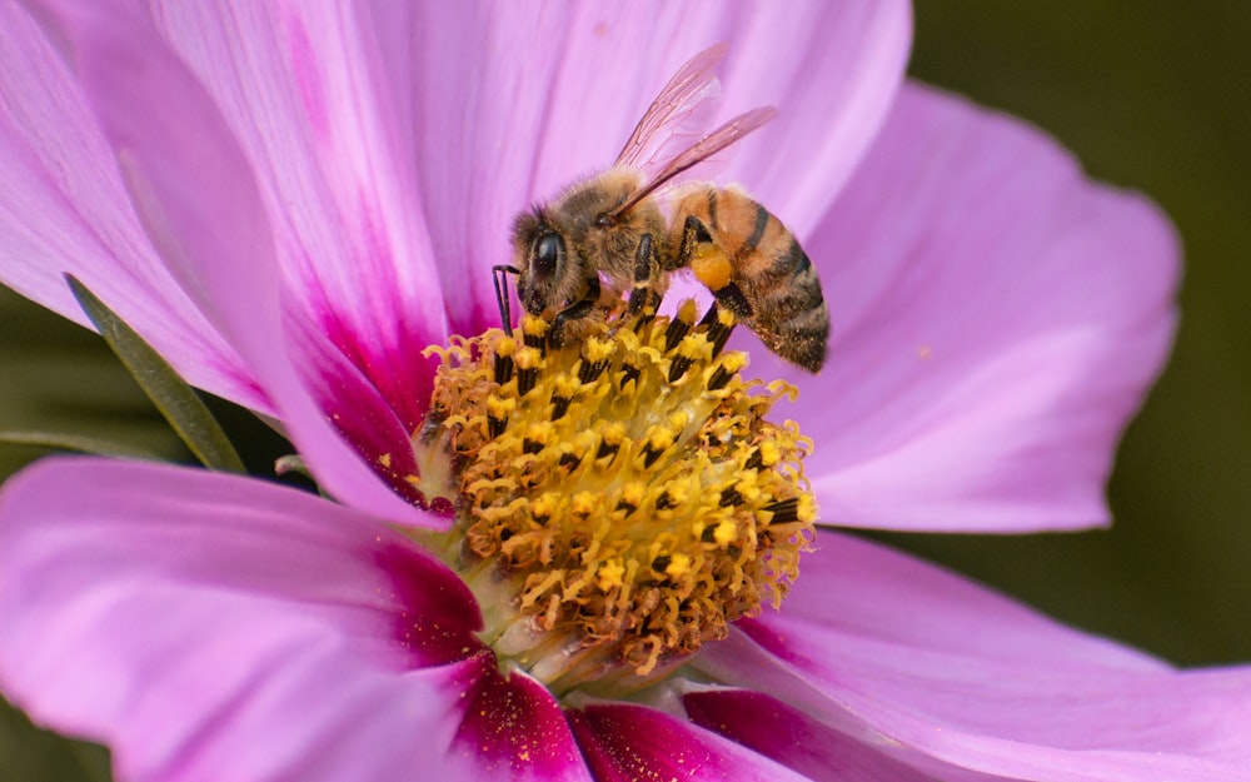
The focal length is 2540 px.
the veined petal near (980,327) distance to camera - 120mm
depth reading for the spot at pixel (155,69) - 77mm
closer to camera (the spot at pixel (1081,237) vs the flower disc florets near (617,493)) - the flower disc florets near (617,493)
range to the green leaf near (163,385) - 84mm
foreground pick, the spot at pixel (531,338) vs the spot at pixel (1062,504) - the spot at pixel (531,338)
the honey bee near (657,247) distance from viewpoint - 98mm
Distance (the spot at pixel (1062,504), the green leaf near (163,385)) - 49mm
